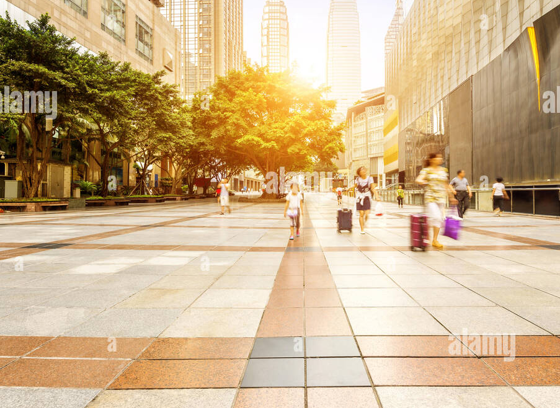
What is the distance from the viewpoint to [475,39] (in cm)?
3322

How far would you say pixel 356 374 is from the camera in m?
2.77

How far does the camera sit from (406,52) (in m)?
55.1

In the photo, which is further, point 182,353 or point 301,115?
point 301,115

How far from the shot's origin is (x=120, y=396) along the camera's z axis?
2.56 m

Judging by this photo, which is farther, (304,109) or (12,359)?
(304,109)

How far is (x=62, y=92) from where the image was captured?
23.1 metres

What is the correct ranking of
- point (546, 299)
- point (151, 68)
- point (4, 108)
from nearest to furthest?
point (546, 299), point (4, 108), point (151, 68)

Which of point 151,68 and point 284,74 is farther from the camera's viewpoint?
point 151,68

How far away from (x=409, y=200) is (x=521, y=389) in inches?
1527

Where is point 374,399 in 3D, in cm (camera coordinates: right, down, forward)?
(59, 123, 242)

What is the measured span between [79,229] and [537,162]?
25.4 metres

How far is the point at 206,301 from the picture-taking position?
477cm

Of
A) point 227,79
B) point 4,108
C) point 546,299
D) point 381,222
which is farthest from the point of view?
point 227,79

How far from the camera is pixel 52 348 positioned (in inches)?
133

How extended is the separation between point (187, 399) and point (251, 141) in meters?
31.4

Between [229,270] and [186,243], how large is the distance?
3602 millimetres

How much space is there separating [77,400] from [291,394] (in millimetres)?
1347

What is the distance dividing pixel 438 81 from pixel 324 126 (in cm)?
1667

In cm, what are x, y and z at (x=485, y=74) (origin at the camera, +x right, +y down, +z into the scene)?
(1654, -1043, 3110)

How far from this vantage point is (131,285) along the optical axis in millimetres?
5565

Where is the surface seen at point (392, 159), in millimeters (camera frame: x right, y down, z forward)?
(20096, -7826, 69033)

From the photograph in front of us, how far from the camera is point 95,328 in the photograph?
151 inches
